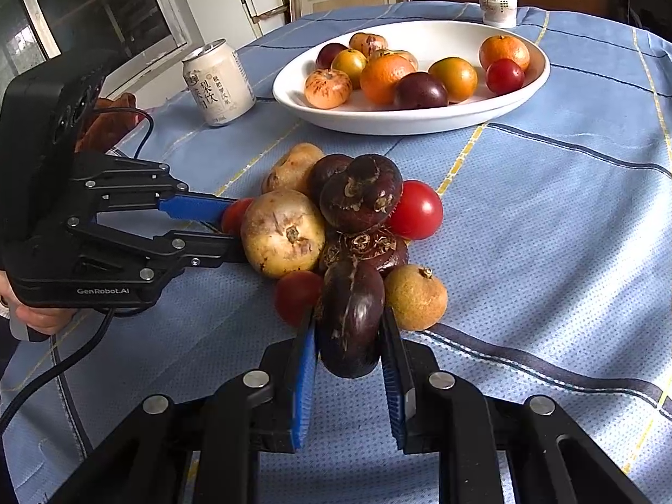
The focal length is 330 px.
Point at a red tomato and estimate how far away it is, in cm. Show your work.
Pixel: (298, 289)
Endpoints: (279, 315), (313, 272)
Size in the image = sqrt((313 - 279)**2 + (315 - 272)**2) = 55 px
True size ~ 2.6 cm
Depth = focal length * true size / size in the image = 330 * 2.6 / 55 = 15.6 cm
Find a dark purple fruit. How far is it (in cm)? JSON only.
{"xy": [348, 309], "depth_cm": 10.4}
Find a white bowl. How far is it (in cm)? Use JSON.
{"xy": [433, 40], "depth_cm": 34.2}
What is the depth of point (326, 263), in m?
0.162
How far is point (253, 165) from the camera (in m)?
0.269
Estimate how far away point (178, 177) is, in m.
0.296
